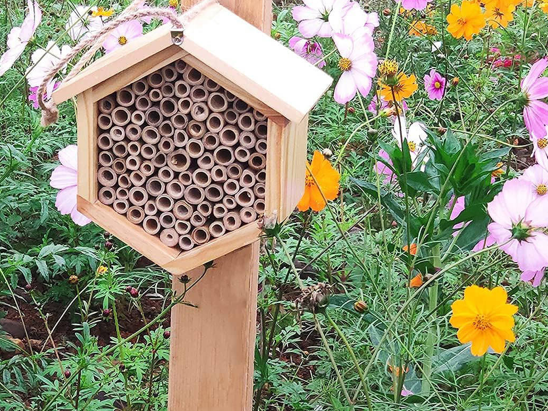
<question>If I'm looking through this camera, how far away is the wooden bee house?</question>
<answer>89.4 centimeters</answer>
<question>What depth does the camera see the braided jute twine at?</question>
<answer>87.7 centimeters</answer>
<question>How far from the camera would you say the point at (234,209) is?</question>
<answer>89.0 centimeters</answer>
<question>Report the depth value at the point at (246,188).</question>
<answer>88.5 centimeters</answer>
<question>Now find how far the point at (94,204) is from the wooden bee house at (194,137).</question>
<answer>8.7 centimeters</answer>
